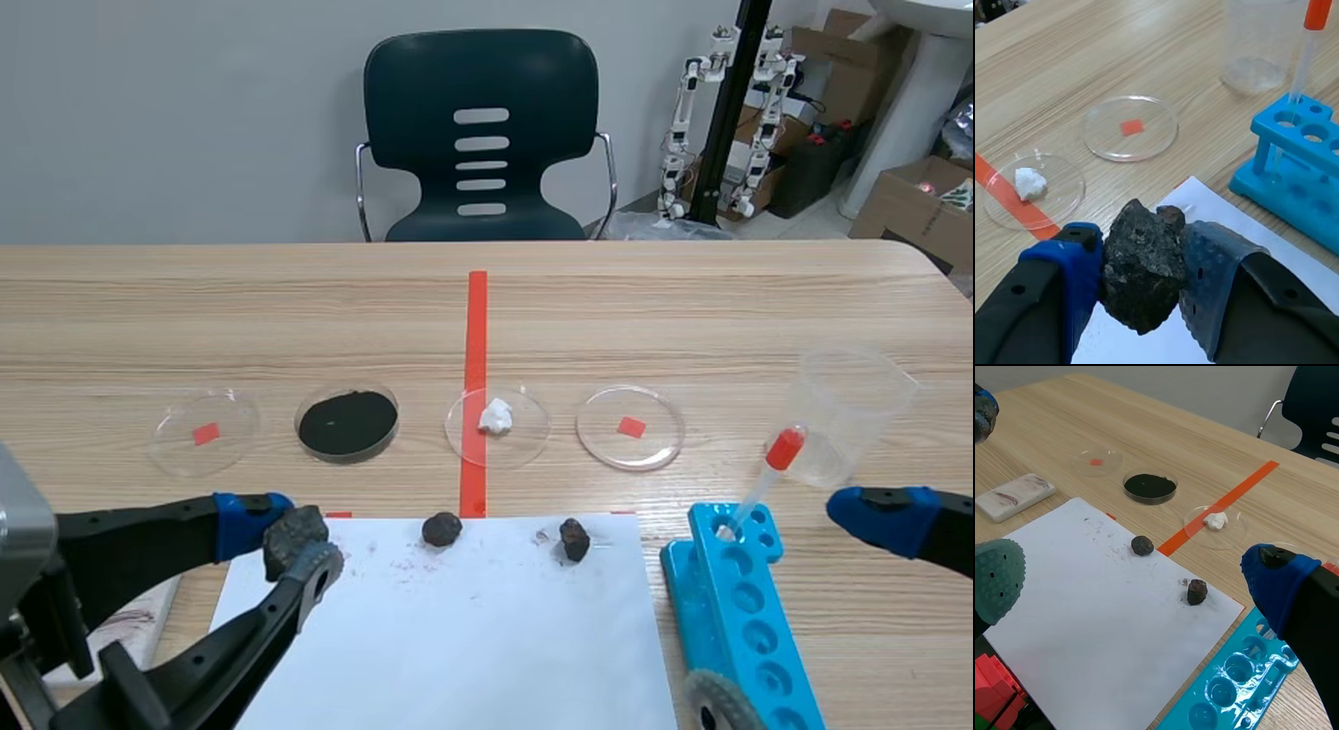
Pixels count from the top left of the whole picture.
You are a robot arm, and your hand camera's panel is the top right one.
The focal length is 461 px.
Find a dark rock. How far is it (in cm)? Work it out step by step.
Pixel: (1143, 263)
Edges: (1104, 264), (1185, 271)
Size in the image = sqrt((1185 - 1104)^2 + (271 - 264)^2) = 81 px
Actual size ≈ 2.1 cm
Distance from the camera = focal length * actual size / size in the image = 461 * 2.1 / 81 = 12.0 cm
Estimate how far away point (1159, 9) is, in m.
0.575
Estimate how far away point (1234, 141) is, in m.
0.419
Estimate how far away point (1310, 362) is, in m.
0.081
